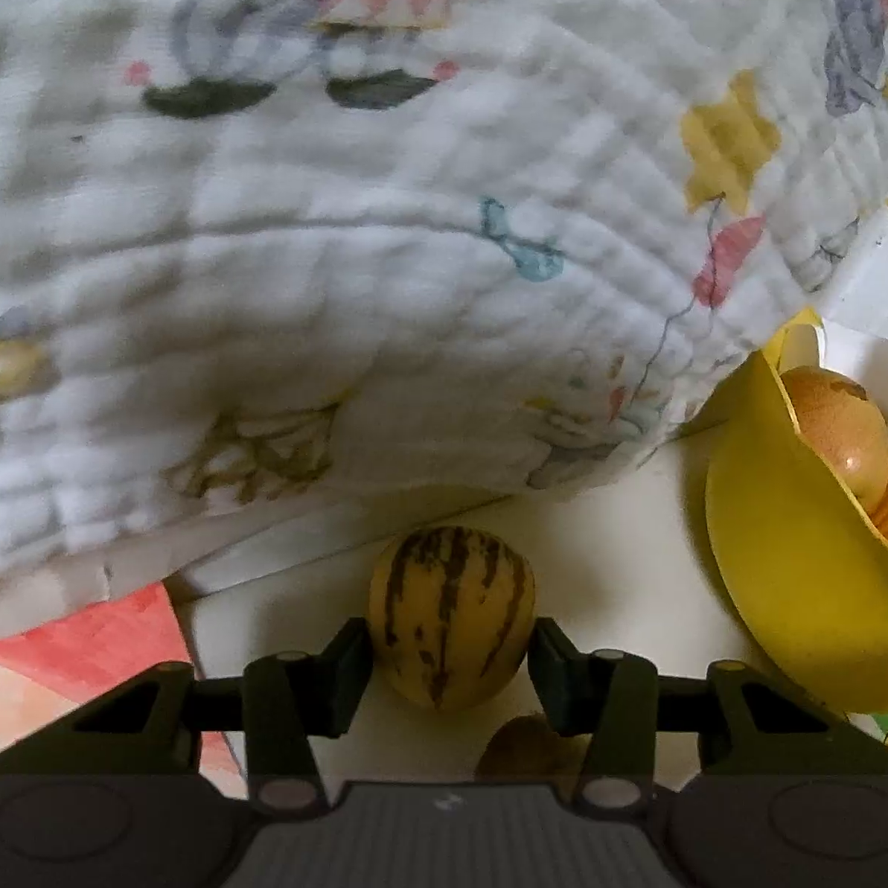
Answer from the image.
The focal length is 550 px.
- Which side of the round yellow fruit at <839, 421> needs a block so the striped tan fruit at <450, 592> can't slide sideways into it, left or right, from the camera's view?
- left
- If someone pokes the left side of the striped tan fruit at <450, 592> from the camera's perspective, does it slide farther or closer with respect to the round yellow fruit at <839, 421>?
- closer
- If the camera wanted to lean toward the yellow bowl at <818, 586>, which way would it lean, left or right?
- right
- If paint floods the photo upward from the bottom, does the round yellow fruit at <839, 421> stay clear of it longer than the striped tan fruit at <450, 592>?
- yes
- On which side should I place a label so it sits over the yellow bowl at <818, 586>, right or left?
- right
